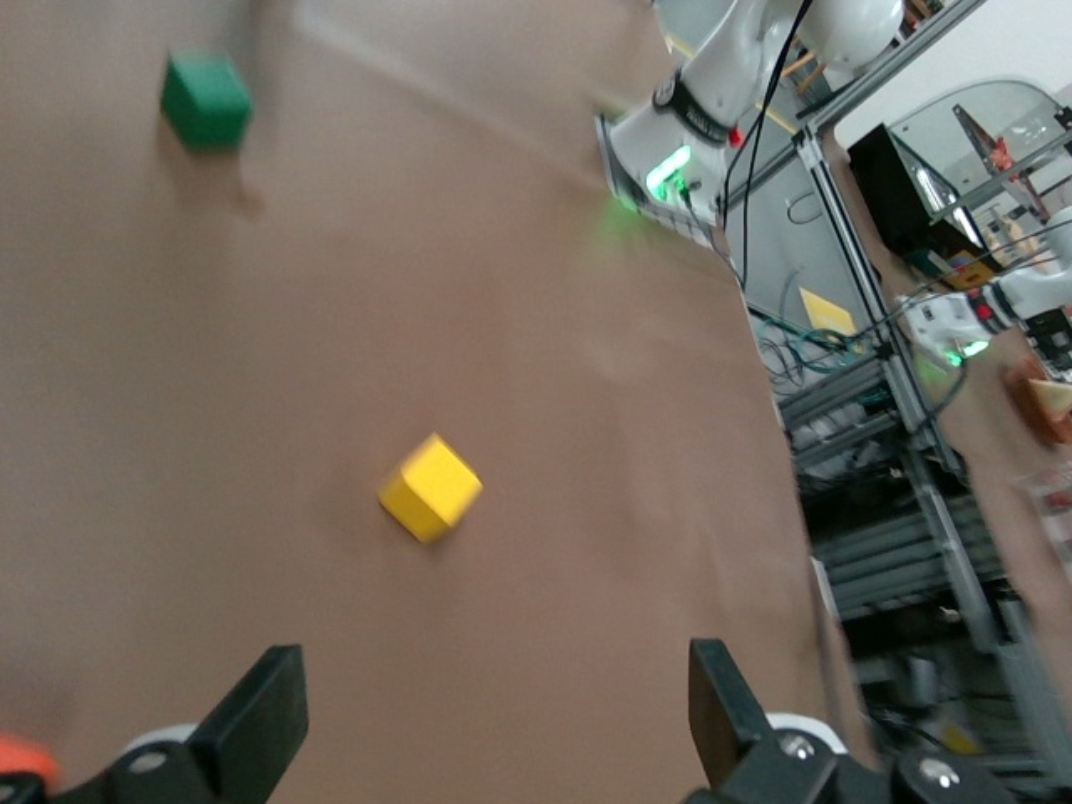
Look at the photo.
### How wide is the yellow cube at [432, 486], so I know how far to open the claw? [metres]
0.067 metres

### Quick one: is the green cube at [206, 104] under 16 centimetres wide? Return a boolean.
True

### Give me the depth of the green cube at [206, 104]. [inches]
20.7 inches

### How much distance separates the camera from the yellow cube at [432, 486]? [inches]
19.3 inches

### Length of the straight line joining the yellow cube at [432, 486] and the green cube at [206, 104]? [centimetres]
36.4 centimetres

